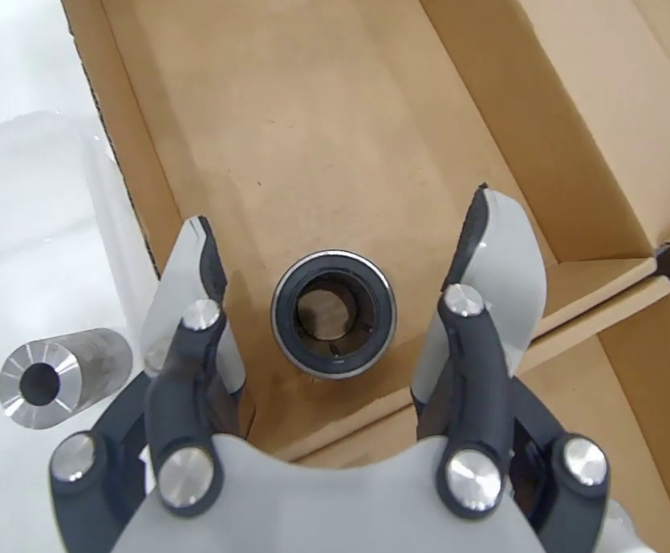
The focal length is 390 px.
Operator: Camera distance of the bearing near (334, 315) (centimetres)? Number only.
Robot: 22.1
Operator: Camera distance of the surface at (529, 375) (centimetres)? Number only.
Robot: 23.1
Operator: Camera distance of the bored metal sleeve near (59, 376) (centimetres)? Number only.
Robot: 17.3
